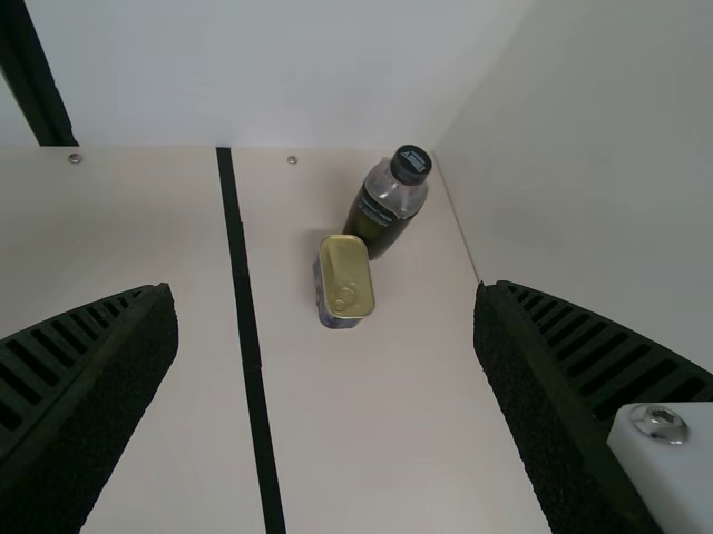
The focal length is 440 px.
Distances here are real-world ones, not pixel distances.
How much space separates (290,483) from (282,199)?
329 mm

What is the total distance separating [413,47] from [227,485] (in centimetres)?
49.9

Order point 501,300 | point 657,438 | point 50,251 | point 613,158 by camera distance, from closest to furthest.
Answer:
point 657,438 < point 501,300 < point 613,158 < point 50,251

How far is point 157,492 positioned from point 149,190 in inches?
12.73

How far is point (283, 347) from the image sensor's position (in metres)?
0.48

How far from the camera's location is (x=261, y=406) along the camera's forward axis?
1.453 ft

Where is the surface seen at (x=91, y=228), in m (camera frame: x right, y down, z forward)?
(-0.289, -0.041, 0.472)

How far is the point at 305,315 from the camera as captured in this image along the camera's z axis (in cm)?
50.2

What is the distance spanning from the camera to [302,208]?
22.23 inches

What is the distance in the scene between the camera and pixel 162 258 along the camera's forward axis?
48.0 cm

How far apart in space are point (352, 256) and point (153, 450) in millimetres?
274

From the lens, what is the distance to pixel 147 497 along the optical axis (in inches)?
14.98

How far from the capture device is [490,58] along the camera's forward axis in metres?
0.54

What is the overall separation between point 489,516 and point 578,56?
484mm

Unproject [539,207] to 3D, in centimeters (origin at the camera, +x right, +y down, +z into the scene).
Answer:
(20.8, -6.7, 49.7)

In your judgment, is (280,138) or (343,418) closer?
(343,418)

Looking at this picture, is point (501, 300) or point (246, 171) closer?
point (501, 300)

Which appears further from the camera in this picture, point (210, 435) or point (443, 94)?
point (443, 94)

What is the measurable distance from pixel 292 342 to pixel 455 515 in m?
0.25

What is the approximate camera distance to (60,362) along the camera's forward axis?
8.0cm

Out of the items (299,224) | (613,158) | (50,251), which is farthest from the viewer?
(299,224)

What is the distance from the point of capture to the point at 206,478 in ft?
1.31

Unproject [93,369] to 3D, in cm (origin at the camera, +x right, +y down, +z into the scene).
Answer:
(-4.8, 1.9, 7.9)
